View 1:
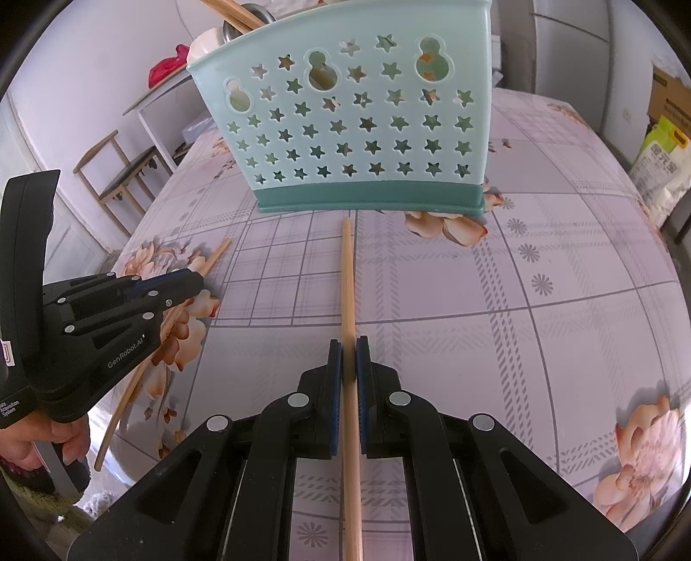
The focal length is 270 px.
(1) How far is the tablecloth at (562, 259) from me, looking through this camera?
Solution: Approximately 13.1 cm
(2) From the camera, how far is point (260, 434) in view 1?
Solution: Approximately 6.1 cm
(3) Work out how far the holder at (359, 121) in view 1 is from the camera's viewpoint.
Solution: Approximately 13.2 cm
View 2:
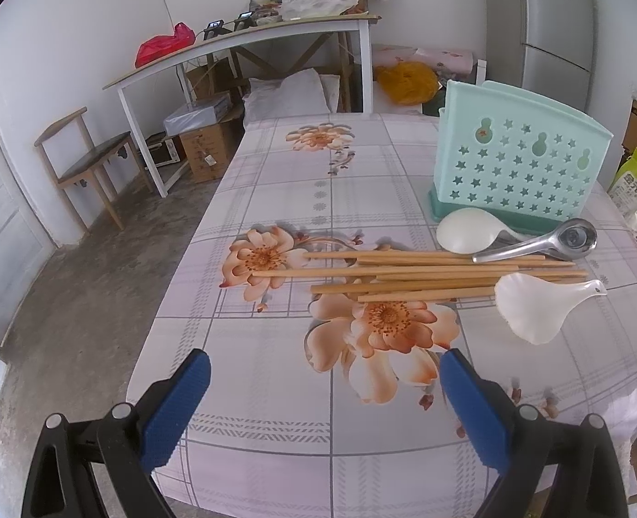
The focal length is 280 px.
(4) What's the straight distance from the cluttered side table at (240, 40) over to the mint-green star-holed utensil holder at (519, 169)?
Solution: Approximately 98.8 cm
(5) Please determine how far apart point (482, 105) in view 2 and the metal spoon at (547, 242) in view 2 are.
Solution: Approximately 15.4 cm
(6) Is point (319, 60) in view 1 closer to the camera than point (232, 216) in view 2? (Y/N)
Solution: Y
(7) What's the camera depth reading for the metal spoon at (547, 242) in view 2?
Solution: Approximately 21.8 cm
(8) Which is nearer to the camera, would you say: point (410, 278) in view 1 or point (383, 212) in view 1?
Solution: Point (410, 278) in view 1
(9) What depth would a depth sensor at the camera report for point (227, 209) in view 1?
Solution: Approximately 23.6 cm
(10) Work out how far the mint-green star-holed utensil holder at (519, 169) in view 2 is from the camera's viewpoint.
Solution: Approximately 20.4 cm
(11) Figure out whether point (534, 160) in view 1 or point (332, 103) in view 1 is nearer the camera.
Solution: Point (332, 103) in view 1
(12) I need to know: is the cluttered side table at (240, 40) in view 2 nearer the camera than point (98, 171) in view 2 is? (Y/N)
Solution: Y
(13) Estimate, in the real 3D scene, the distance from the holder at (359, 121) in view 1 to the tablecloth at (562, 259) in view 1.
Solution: Approximately 15.1 cm
